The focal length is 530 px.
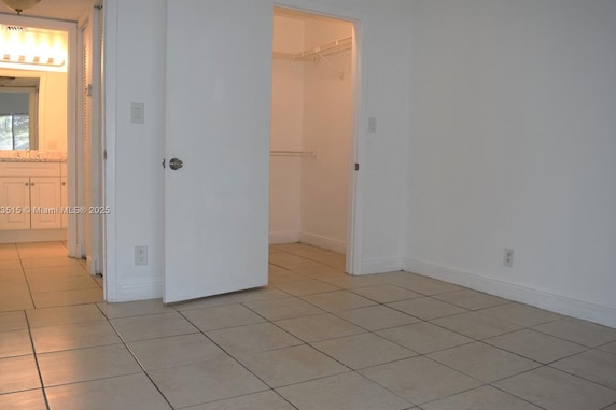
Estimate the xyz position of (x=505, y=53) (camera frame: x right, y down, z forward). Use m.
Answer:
(1.29, -0.99, 3.44)

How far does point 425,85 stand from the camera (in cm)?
409

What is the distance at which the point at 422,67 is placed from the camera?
4123 millimetres

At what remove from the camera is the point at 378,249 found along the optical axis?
418cm

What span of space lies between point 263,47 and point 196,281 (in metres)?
1.53

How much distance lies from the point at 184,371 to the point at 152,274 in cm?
128

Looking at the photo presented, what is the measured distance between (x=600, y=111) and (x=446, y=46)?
1.34 m

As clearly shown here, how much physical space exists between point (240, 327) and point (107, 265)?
992mm

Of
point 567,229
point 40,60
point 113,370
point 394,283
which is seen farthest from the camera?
point 40,60

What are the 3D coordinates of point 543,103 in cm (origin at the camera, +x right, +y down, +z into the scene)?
(143, -62, 319)

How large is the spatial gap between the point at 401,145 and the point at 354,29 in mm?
967

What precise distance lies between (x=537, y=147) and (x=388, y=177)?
4.05 ft

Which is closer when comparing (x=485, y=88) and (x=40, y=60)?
(x=485, y=88)

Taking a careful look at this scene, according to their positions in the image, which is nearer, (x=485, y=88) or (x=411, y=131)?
(x=485, y=88)

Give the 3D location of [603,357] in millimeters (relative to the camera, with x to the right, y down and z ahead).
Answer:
(1370, 709, 2415)

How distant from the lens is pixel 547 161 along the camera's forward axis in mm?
3181

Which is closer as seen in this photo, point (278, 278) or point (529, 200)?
point (529, 200)

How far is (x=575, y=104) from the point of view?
3.02 meters

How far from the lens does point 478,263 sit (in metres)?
3.67

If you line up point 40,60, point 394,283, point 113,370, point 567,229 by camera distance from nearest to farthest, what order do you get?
point 113,370 < point 567,229 < point 394,283 < point 40,60

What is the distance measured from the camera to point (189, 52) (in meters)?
3.08

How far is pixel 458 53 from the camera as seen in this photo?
3800mm

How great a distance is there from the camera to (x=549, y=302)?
3.19 meters
